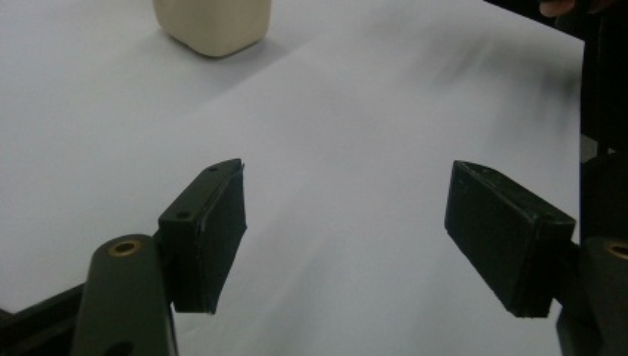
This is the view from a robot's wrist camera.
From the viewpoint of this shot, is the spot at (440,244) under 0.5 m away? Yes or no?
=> yes
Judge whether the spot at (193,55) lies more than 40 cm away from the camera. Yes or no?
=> no
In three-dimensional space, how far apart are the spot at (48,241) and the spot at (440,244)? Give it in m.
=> approx. 0.222 m
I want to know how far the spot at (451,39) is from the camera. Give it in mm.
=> approx. 388 mm
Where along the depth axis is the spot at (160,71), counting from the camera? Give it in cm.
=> approx. 25.8 cm
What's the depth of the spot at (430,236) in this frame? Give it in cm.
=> approx. 20.9 cm
